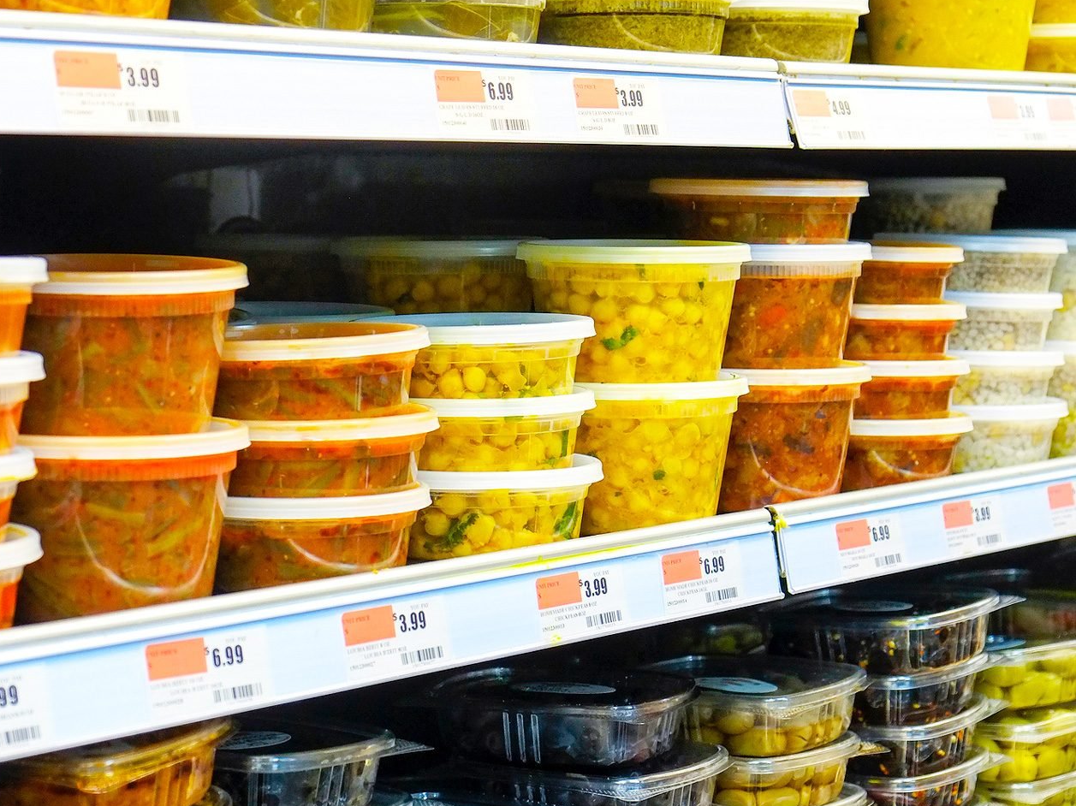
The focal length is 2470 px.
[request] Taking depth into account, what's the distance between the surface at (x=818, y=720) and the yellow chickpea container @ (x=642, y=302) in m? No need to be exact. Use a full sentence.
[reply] The actual distance between the surface at (x=818, y=720) and the yellow chickpea container @ (x=642, y=302) is close to 0.3 metres.
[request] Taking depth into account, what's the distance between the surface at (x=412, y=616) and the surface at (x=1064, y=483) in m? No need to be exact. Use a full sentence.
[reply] The actual distance between the surface at (x=412, y=616) and the surface at (x=1064, y=483) is close to 0.5 metres.
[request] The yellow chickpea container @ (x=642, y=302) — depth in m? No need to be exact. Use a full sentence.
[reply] Seen from the camera, the yellow chickpea container @ (x=642, y=302) lies at a depth of 1.2 metres.
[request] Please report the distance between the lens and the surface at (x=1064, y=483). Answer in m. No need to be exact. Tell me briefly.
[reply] The surface at (x=1064, y=483) sits 1.4 metres from the camera.
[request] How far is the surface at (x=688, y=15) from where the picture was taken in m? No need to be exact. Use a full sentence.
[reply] From the viewpoint of this photo, the surface at (x=688, y=15) is 1.2 metres away.
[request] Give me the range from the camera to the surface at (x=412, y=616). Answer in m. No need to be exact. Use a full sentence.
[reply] From the lens, the surface at (x=412, y=616) is about 1.1 metres away.
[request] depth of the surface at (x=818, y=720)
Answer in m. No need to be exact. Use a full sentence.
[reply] The surface at (x=818, y=720) has a depth from the camera of 1.4 metres.
